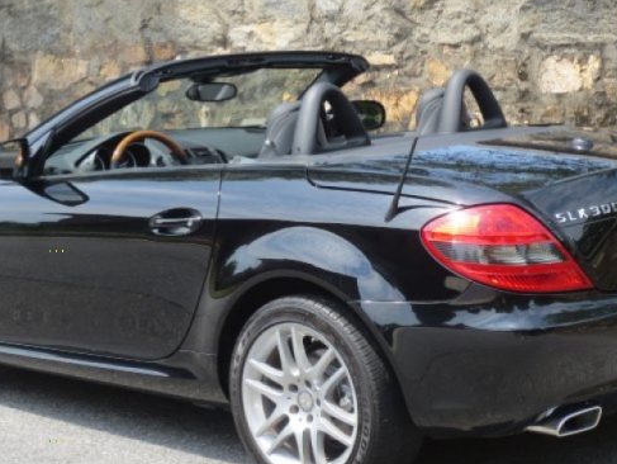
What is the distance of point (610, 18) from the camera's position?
7.31 m

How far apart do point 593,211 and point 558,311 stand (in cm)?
37

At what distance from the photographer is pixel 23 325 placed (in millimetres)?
5363

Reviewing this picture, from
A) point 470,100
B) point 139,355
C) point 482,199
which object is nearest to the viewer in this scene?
point 482,199

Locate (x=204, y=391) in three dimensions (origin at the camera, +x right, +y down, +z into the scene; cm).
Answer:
(-36, 55, 470)

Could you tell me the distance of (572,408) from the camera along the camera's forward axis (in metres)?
4.02

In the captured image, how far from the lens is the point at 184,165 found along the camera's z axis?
4.96 meters

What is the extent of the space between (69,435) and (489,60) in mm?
3588

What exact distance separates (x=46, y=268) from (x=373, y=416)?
5.59ft

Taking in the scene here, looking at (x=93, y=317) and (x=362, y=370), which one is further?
(x=93, y=317)

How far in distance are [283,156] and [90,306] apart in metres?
0.94

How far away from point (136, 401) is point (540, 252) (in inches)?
94.7

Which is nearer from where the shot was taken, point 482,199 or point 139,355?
point 482,199

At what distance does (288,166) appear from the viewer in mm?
4577

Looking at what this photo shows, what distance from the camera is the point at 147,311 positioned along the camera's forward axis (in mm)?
4830

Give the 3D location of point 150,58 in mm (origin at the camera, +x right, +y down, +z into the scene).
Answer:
(-1090, -1190, 9179)

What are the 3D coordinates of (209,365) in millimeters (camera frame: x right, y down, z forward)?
(-342, 462, 4646)

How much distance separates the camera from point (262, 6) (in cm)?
851

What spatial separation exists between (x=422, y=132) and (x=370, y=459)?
156 cm

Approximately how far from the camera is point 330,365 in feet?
14.1

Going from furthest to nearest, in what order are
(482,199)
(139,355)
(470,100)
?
(470,100), (139,355), (482,199)

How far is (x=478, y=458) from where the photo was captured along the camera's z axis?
4779 millimetres

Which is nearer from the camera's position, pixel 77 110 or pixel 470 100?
pixel 77 110
